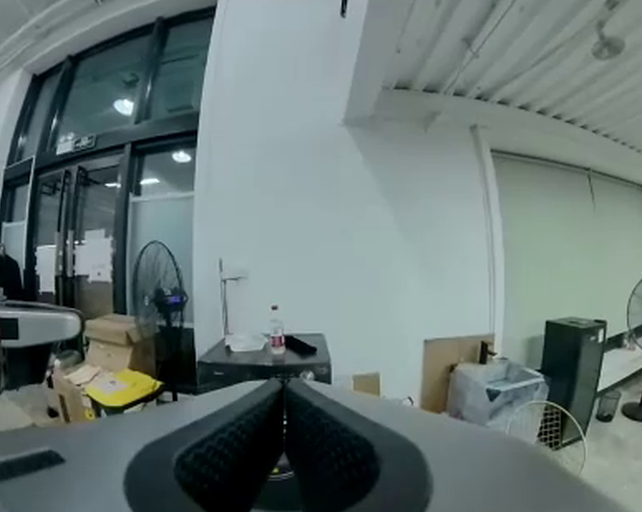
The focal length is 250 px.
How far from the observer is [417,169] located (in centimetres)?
183.9

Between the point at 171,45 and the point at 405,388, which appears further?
the point at 171,45

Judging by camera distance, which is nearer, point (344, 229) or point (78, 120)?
point (344, 229)

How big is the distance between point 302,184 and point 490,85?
1708 mm

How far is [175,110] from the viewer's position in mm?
2147

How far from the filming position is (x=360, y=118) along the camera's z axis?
1777 millimetres

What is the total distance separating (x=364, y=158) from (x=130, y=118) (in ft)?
8.181

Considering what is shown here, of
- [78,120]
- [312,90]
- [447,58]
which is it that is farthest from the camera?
[78,120]

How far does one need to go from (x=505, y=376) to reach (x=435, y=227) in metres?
1.264

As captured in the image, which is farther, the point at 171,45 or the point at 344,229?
the point at 171,45

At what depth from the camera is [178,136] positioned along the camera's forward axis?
2007 millimetres

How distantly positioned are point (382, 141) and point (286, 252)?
1124 mm

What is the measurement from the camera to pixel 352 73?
130.3 centimetres

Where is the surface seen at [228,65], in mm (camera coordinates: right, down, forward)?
(-773, -1705, 1807)

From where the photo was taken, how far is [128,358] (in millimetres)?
1453

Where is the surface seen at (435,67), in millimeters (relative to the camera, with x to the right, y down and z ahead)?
(847, -1330, 1488)

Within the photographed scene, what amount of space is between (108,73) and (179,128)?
180.2cm

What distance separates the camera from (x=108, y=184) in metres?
2.015

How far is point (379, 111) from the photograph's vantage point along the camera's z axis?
5.733 ft

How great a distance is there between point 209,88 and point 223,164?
2.536 ft

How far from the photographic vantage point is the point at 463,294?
181.0cm

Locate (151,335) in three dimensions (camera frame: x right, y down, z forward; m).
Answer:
(-1.376, 0.663, 1.719)

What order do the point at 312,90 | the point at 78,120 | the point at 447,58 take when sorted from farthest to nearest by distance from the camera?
the point at 78,120, the point at 312,90, the point at 447,58
